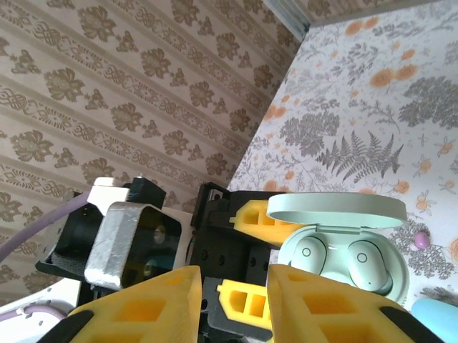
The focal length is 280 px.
Ignoring left-right and up-down, how far ahead of the fingers along the approach axis is the mint charging case at pixel (343, 268)?
Answer:
2.8 cm
which way to nudge the arm for the mint charging case at pixel (343, 268), left or right
Answer:
right
